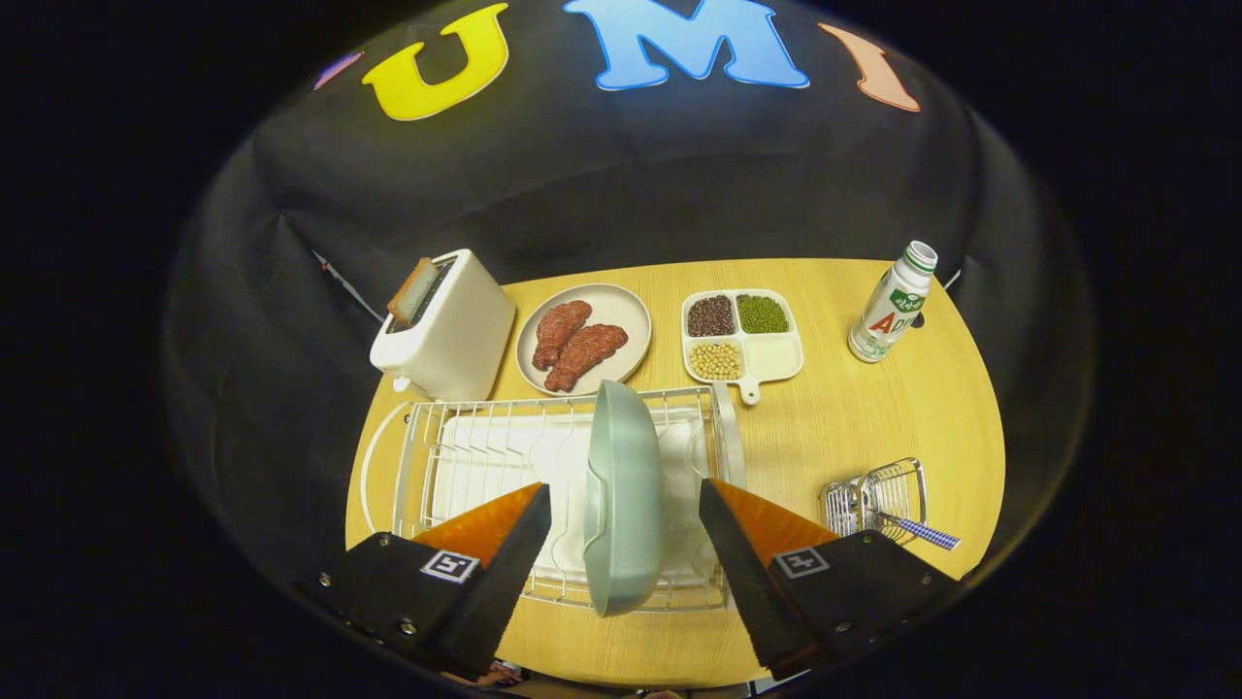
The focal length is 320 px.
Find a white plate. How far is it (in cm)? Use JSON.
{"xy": [618, 309], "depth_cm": 47.7}
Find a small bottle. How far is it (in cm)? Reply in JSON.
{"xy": [898, 294], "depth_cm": 23.8}
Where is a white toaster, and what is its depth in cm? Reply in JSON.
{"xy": [438, 355], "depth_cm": 33.0}
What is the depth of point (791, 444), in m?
0.320
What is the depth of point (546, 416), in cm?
38.2
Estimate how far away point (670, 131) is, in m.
0.365
